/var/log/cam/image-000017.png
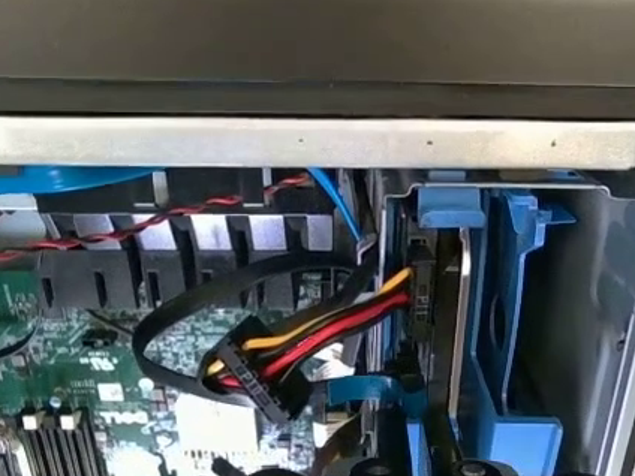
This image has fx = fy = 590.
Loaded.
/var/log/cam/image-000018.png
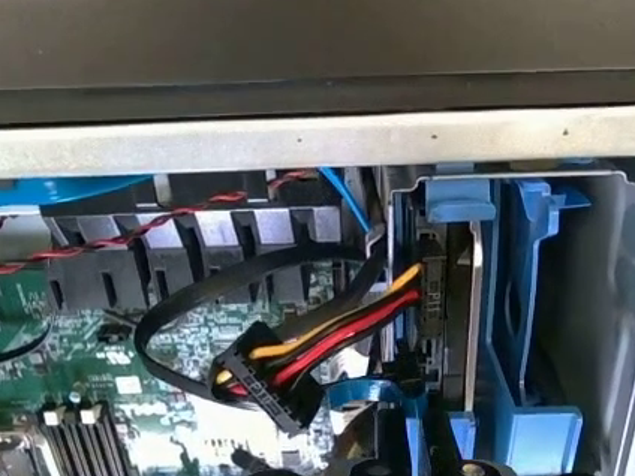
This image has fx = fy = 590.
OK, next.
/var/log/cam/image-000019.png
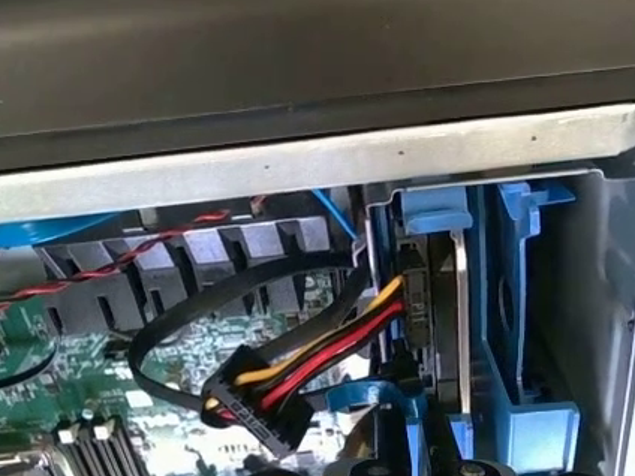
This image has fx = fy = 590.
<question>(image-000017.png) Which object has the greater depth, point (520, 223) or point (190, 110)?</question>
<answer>Point (520, 223).</answer>
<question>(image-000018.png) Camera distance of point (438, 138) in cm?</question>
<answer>12.5 centimetres.</answer>
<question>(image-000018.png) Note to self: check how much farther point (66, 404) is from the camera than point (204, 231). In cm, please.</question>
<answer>13.6 centimetres.</answer>
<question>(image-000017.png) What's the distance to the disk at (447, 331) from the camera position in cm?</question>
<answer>17.1 centimetres.</answer>
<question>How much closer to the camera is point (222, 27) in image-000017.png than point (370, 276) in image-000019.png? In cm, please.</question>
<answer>5.0 centimetres.</answer>
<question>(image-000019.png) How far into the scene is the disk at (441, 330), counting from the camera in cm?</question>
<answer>16.7 centimetres.</answer>
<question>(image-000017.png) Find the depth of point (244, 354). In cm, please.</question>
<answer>13.3 centimetres.</answer>
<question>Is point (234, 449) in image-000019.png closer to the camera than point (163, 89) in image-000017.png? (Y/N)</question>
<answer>N.</answer>
